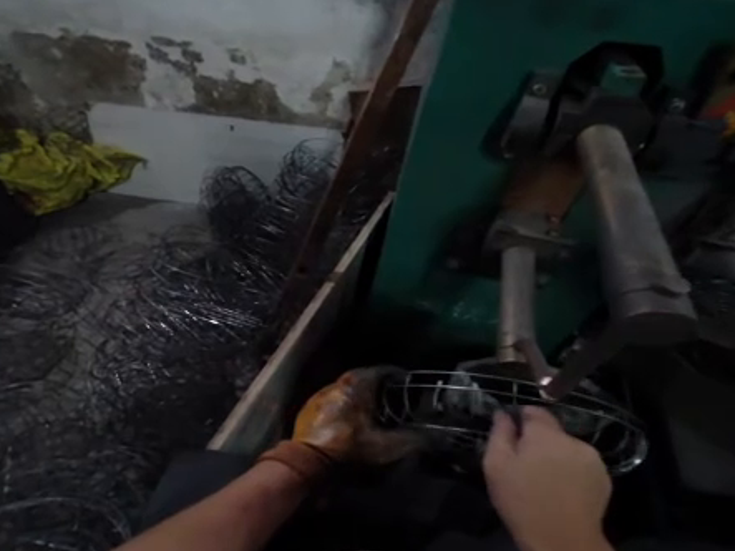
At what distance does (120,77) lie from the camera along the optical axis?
1301mm

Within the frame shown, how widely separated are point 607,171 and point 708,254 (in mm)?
207

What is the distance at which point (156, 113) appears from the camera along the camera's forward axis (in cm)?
142.6

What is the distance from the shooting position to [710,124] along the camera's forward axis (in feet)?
1.814

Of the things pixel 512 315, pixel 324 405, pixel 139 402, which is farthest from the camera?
pixel 139 402

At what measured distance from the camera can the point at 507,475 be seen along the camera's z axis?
1.183ft

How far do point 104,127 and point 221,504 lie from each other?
1.516 meters

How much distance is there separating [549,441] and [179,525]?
0.854 ft

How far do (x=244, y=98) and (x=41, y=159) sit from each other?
63.9 cm

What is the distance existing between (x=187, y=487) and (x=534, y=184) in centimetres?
62.5

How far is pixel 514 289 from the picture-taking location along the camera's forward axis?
62.8 centimetres

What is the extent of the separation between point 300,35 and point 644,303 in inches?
47.10

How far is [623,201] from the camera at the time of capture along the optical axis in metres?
0.404

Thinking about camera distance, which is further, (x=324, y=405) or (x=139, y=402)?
(x=139, y=402)

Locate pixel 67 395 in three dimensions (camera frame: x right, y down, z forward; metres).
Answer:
(-0.622, 0.330, 1.016)

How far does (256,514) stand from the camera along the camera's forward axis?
37.4 cm

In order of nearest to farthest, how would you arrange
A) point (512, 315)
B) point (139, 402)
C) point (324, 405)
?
point (324, 405)
point (512, 315)
point (139, 402)

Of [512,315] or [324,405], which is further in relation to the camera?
[512,315]

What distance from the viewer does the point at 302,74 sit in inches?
49.10

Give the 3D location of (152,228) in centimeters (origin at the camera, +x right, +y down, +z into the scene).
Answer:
(-65.2, -18.9, 148.5)

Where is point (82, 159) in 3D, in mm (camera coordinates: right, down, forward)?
(-834, -451, 1400)

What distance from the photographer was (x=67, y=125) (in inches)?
57.52
